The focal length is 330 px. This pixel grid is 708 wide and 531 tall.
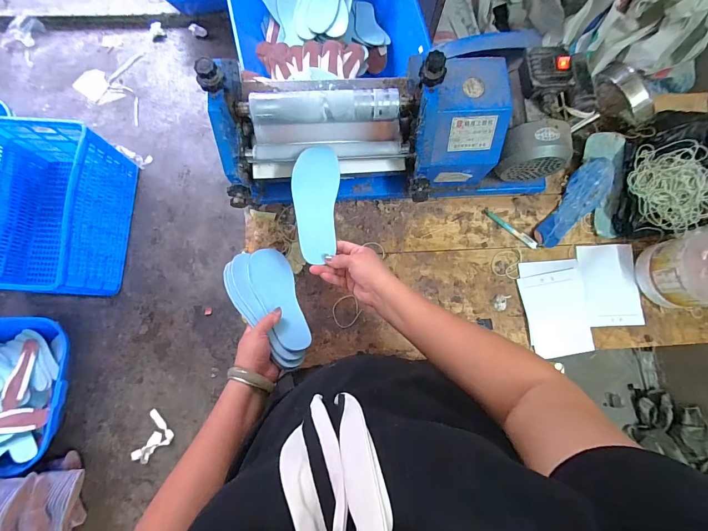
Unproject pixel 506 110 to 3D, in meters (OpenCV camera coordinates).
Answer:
(0.253, -0.258, 0.556)

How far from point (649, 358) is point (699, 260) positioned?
1002 millimetres

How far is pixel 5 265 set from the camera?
1284 millimetres

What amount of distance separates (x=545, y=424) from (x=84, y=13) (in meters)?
2.314

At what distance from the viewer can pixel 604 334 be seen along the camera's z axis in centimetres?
72.4

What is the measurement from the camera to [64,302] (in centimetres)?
138.8

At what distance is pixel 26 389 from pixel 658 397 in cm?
232.9

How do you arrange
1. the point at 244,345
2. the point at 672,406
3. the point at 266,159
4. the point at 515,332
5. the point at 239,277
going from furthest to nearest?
1. the point at 672,406
2. the point at 515,332
3. the point at 266,159
4. the point at 239,277
5. the point at 244,345

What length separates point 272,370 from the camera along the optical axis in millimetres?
493

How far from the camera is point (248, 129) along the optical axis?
647 millimetres

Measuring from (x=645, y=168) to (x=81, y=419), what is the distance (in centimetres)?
195.3

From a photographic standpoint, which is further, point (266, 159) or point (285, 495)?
point (266, 159)

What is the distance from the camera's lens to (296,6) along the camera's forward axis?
39.75 inches

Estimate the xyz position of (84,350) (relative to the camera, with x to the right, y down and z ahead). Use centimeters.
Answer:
(-109.5, 34.6, 135.8)

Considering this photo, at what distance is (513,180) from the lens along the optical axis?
2.290 ft

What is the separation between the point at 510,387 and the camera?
35.2 cm

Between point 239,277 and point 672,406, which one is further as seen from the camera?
point 672,406

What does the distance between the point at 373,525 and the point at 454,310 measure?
59.3cm

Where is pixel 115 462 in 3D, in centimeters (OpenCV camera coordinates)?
(-89.6, 74.0, 125.5)

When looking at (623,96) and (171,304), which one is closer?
(623,96)

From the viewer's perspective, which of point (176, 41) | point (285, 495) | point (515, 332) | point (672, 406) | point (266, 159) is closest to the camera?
point (285, 495)

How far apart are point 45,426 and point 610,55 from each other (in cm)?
214.6

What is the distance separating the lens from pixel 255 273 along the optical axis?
596 millimetres
